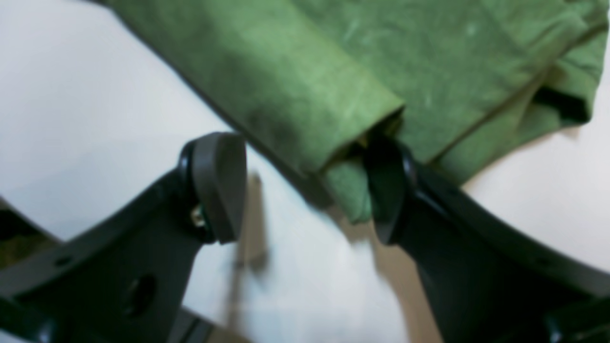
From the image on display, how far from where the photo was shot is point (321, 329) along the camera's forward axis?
12.1 centimetres

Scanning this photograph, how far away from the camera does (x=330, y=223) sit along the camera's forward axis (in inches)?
4.73

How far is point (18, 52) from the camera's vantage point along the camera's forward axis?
0.394 feet

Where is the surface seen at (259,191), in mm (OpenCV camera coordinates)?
(-21, 9, 120)

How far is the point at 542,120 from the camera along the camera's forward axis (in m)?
0.120

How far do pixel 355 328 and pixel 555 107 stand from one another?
14.0cm

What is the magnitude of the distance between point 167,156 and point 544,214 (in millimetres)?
180

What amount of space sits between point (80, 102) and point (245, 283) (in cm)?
11.4

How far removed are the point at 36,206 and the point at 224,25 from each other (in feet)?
0.398

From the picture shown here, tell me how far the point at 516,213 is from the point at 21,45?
24.6 cm

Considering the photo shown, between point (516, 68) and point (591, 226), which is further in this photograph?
point (591, 226)

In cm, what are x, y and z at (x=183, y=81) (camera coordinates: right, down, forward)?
(-5.8, -4.3, 12.3)

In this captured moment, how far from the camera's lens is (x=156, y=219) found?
0.069 meters

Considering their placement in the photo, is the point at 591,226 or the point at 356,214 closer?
the point at 356,214

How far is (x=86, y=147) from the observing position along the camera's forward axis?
0.121 m

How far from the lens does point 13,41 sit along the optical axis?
0.393ft

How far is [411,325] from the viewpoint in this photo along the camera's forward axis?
0.122m

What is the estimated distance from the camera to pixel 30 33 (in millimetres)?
120

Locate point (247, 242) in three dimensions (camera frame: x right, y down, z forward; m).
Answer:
(-0.027, 0.032, 0.120)

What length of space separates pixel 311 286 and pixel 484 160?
0.313 feet
